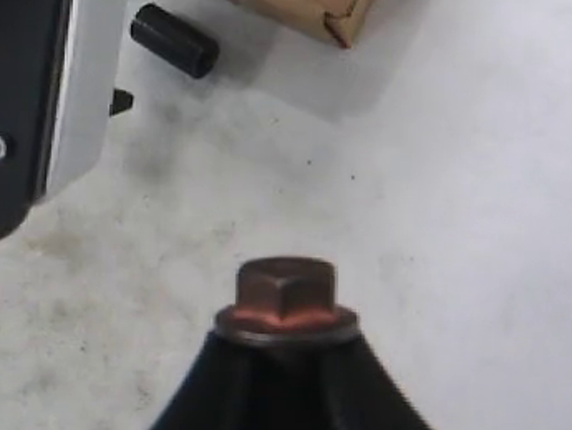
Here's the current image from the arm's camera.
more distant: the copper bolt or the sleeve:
sleeve
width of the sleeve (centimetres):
1.8
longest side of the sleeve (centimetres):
3.8
